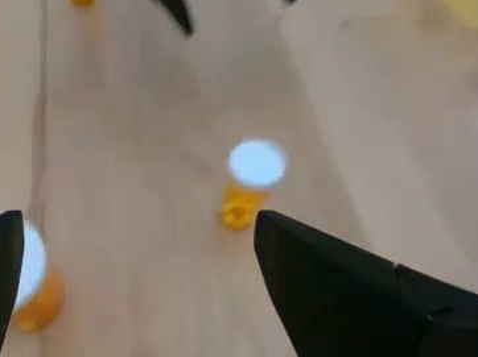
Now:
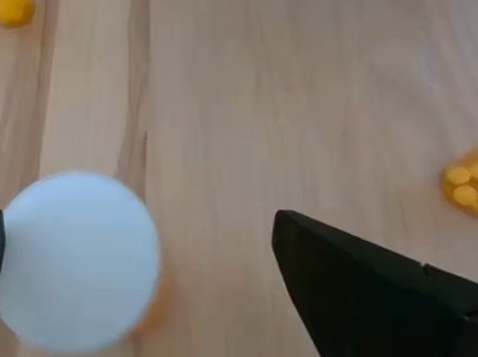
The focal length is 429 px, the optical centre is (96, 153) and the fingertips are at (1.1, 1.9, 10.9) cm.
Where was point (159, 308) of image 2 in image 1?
[55, 310]
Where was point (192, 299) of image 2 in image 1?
[76, 303]
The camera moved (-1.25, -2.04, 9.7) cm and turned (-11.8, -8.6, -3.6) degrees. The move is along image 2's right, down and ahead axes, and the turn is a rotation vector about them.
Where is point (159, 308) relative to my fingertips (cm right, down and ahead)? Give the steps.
In image 1: (55, 310)
Lens distortion: small
With the camera's turn undone = (55, 310) rotated by (11.8, 8.6, 3.6) degrees = (114, 214)
Parallax in y = 214 - 308 = -94 px
Pixels from centre = 214 - 153 = 61 px
Depth = (focal length * move down - pixels from centre * move ahead) / parallax = (429 * (-2.04) - 61 * 9.7) / (-94) = (-875.16 - 591.7) / (-94) = -1466.86 / (-94) = 15.6 cm
Right of the camera = (x - centre x) * depth / focal length = (159 - 96) * 15.6 / 429 = 2.3 cm
Down from the camera = (y - centre y) * depth / focal length = (308 - 153) * 15.6 / 429 = 5.6 cm
From the fingertips = (right, down, depth) - fingertips = (2.3, 5.6, 15.6) - (1.1, 1.9, 10.9) = (1.2, 3.7, 4.7) cm
If I closed now, would that point be between the fingertips? no
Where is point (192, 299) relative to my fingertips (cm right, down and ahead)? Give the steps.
In image 1: (76, 303)
Lens distortion: small
With the camera's turn undone = (76, 303) rotated by (11.8, 8.6, 3.6) degrees = (134, 210)
Parallax in y = 210 - 299 = -89 px
Pixels from centre = 210 - 153 = 57 px
Depth = (focal length * move down - pixels from centre * move ahead) / parallax = (429 * (-2.04) - 57 * 9.7) / (-89) = (-875.16 - 552.9) / (-89) = -1428.06 / (-89) = 16.0 cm
Right of the camera = (x - centre x) * depth / focal length = (192 - 96) * 16.0 / 429 = 3.6 cm
Down from the camera = (y - centre y) * depth / focal length = (299 - 153) * 16.0 / 429 = 5.4 cm
From the fingertips = (right, down, depth) - fingertips = (3.6, 5.4, 16.0) - (1.1, 1.9, 10.9) = (2.5, 3.5, 5.1) cm
If I closed now, would that point be between the fingertips? no
